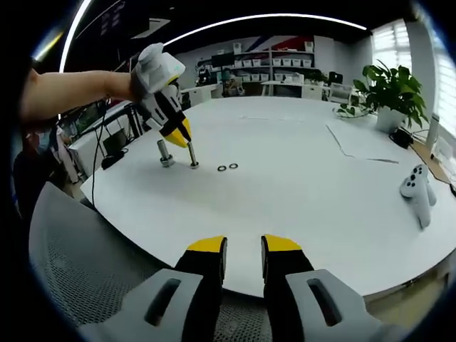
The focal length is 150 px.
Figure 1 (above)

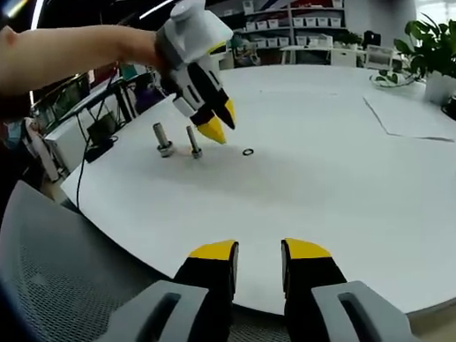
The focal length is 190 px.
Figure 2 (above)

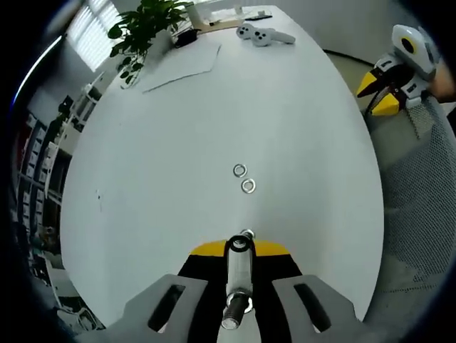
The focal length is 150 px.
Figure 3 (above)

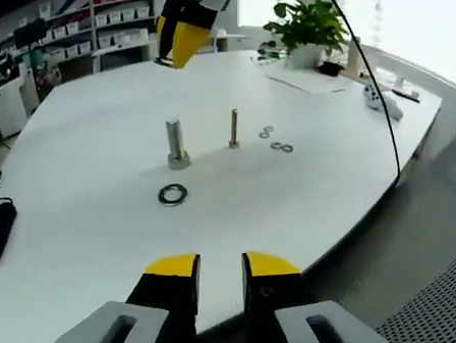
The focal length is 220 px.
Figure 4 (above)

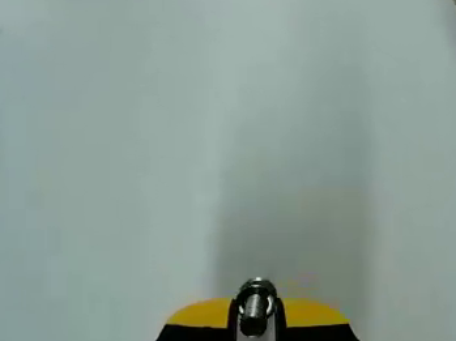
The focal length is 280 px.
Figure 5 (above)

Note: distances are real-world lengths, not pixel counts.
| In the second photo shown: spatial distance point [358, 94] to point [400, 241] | 498 millimetres |
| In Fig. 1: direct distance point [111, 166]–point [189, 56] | 6466 millimetres |
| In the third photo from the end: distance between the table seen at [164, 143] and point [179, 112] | 76 millimetres |
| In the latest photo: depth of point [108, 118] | 186 millimetres |
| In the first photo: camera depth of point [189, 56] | 4645 millimetres |
